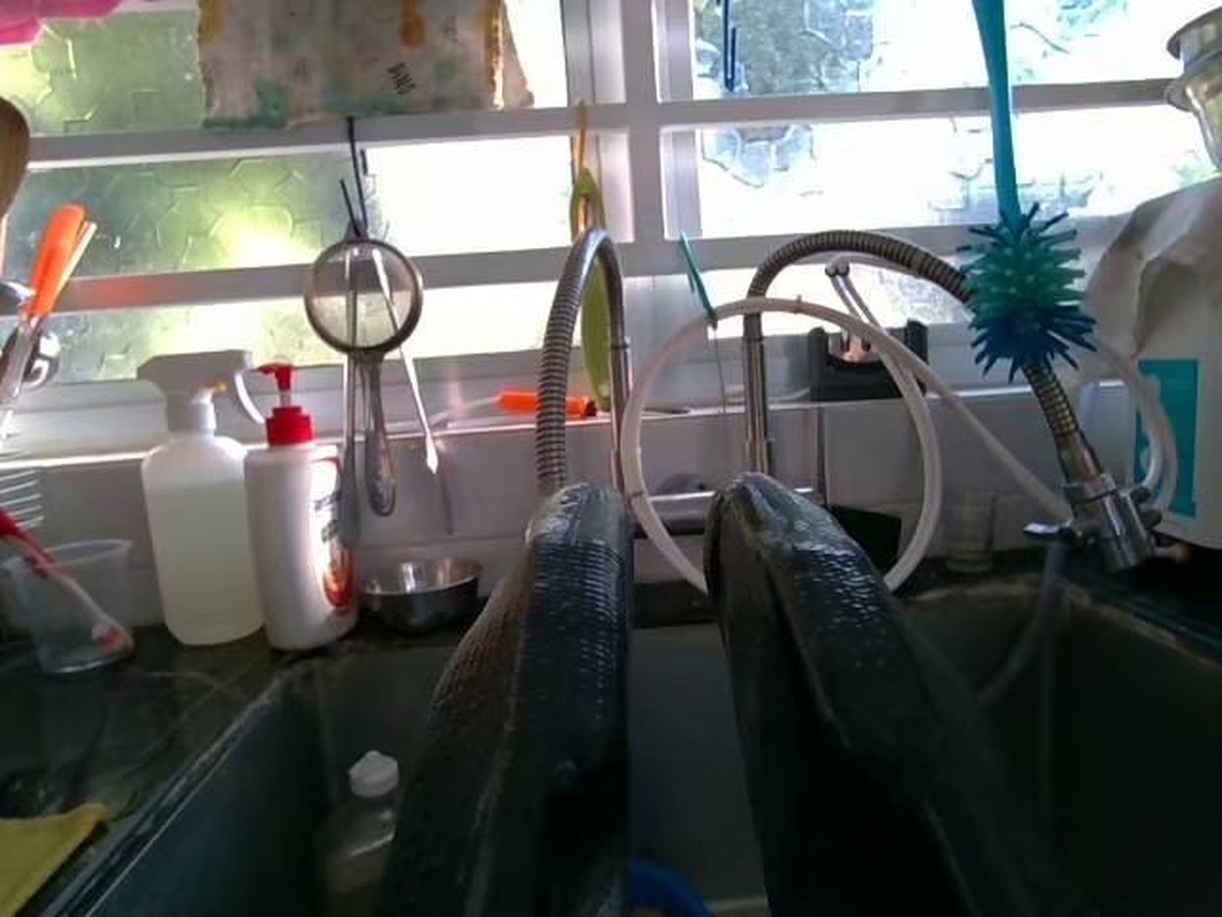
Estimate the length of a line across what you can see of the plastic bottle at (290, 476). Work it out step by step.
Real size ≈ 18.9 cm
Edge pixels: (276, 366), (314, 646)
Size in pixels = √((314 − 276)² + (646 − 366)²) = 283 px
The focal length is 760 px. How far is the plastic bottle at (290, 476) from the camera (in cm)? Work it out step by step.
Distance from the camera = focal length × real size / size in pixels = 760 × 18.9 / 283 = 50.8 cm
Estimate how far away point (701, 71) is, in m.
0.578
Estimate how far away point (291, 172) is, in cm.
57.1
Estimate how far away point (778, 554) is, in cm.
7.4
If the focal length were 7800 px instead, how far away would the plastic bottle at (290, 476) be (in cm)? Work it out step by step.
Distance from the camera = focal length × real size / size in pixels = 7800 × 18.9 / 283 = 520.9 cm
